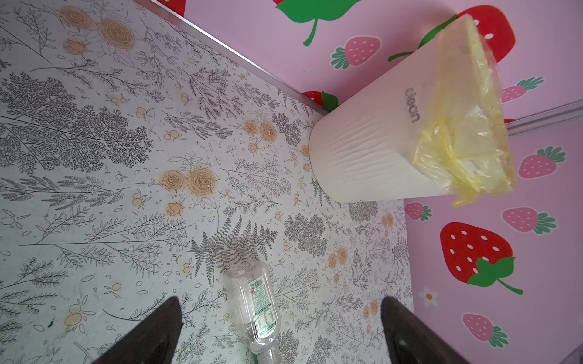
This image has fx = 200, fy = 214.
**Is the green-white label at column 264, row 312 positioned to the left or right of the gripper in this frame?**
The green-white label at column 264, row 312 is positioned to the gripper's left.

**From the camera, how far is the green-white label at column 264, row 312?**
The camera sees the green-white label at column 264, row 312 at a depth of 11.5 inches.

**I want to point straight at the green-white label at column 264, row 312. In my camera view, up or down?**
In the camera picture, the vertical way to aim at the green-white label at column 264, row 312 is down.

